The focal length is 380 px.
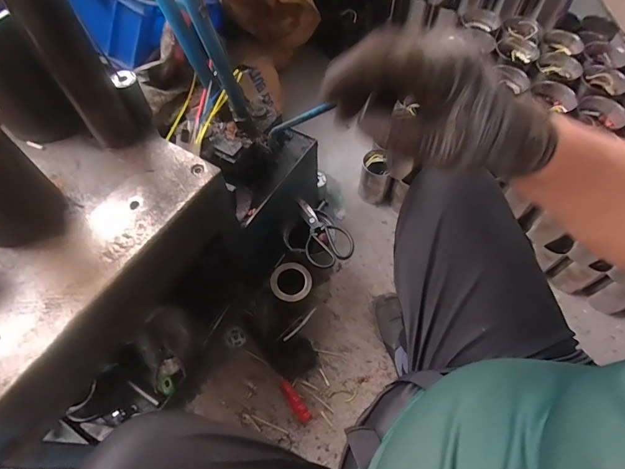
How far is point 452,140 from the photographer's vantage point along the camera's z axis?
0.785 feet

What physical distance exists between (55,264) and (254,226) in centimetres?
47.2

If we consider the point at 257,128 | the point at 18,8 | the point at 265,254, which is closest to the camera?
the point at 18,8

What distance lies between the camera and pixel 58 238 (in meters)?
0.53

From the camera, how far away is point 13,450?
466mm

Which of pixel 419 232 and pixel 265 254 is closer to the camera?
pixel 419 232

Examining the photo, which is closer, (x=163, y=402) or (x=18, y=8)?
(x=18, y=8)

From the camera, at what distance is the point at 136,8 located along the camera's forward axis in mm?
730

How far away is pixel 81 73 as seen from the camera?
509 mm

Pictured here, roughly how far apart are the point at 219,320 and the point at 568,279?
0.85 meters

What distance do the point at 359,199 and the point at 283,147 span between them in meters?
0.33

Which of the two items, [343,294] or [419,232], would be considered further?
[343,294]

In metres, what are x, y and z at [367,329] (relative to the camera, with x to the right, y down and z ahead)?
(0.133, 0.229, 0.908)

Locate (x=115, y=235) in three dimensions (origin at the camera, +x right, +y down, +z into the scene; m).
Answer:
(-0.269, 0.002, 0.528)

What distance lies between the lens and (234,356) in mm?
845

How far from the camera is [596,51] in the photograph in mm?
817

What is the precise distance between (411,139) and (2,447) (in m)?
0.56

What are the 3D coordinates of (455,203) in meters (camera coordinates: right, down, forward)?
(0.181, -0.039, 0.475)

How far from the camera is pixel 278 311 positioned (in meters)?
0.91

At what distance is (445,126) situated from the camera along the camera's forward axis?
0.24m

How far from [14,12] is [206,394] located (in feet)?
2.39

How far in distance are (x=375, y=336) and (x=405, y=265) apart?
15.65 inches

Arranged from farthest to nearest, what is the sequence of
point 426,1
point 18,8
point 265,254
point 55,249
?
point 426,1
point 265,254
point 55,249
point 18,8
